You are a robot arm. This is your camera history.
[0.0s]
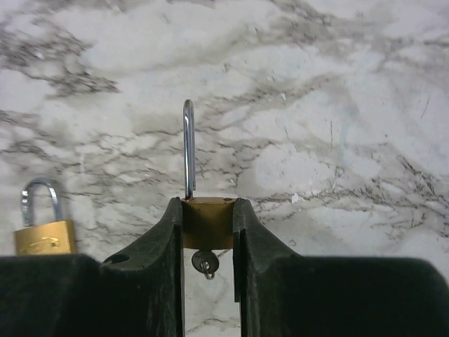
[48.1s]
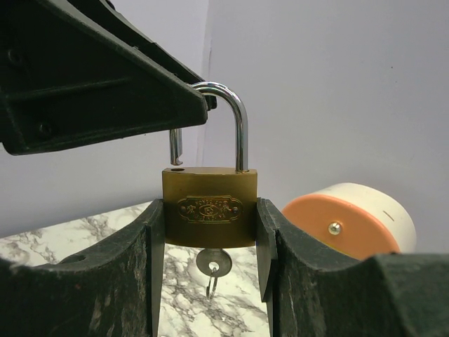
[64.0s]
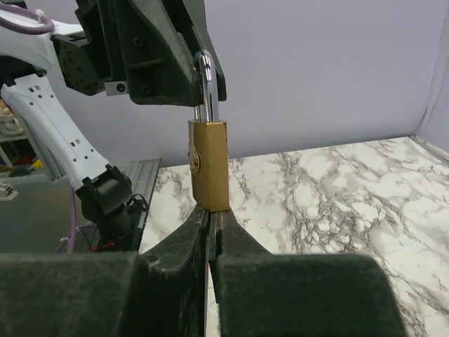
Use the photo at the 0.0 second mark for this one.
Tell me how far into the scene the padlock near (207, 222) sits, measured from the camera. 11.1 centimeters
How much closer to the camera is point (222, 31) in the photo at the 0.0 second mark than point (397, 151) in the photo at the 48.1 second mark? 32.7 centimeters
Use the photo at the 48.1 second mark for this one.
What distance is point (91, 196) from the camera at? 76.7 centimeters
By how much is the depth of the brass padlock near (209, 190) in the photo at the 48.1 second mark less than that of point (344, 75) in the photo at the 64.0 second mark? 56.8 centimeters
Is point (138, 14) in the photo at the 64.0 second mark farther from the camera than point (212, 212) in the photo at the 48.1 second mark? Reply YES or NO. YES
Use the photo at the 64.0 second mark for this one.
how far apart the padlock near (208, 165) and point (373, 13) 70.4 centimeters
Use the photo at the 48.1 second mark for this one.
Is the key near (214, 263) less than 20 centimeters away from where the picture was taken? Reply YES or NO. YES
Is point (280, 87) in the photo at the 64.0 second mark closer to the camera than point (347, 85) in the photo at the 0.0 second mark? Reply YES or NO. NO
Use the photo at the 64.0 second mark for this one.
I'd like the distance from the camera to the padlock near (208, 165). 12.5 centimeters
